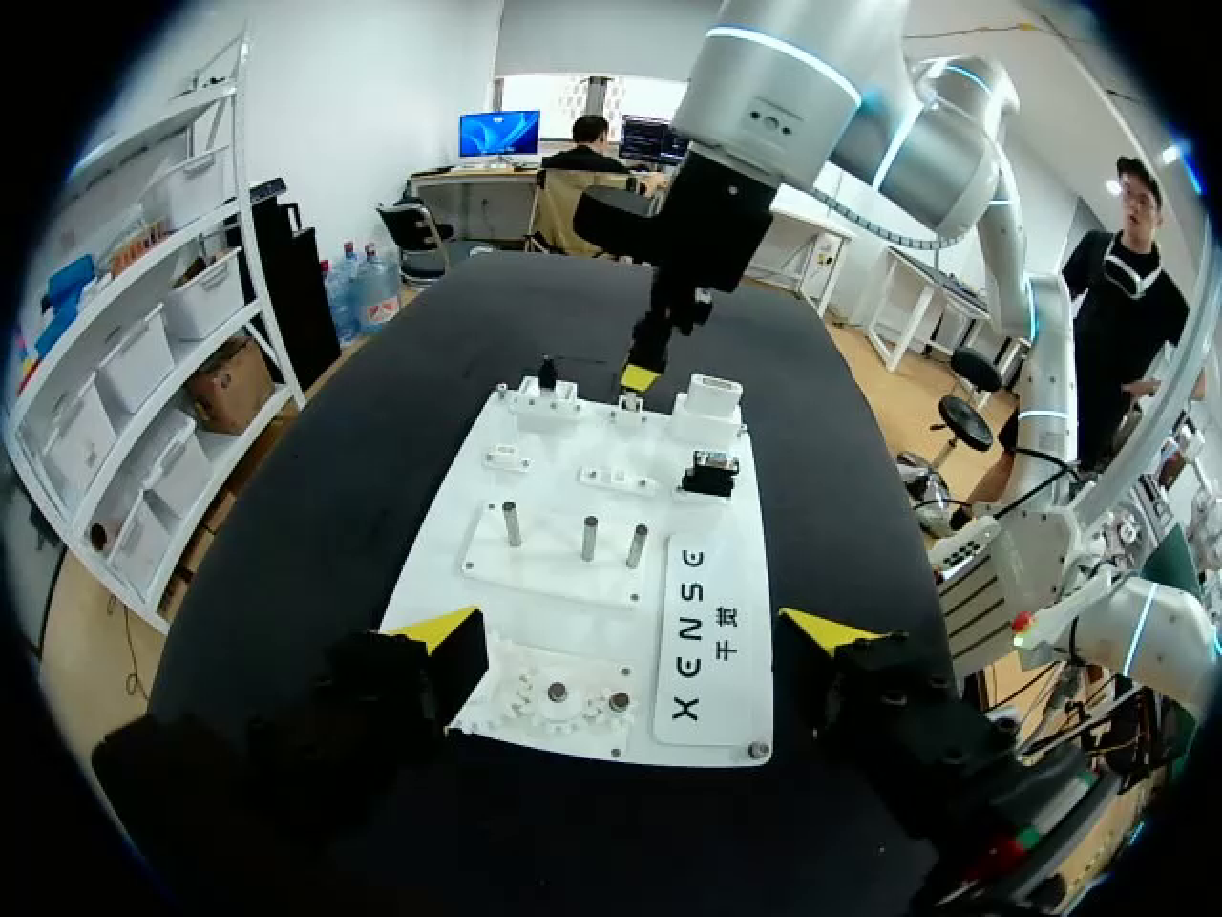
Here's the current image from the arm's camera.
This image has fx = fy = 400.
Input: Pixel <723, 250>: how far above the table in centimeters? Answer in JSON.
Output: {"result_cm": 18.8}
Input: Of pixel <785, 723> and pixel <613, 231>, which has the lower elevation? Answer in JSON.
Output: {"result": "pixel <785, 723>"}
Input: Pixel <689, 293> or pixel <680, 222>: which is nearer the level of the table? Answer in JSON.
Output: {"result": "pixel <689, 293>"}
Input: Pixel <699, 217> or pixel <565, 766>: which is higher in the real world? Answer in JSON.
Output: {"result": "pixel <699, 217>"}
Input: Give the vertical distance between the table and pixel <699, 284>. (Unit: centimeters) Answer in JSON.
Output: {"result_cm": 16.3}
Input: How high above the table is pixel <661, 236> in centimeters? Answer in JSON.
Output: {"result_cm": 18.9}
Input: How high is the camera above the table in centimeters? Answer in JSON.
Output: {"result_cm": 24.2}
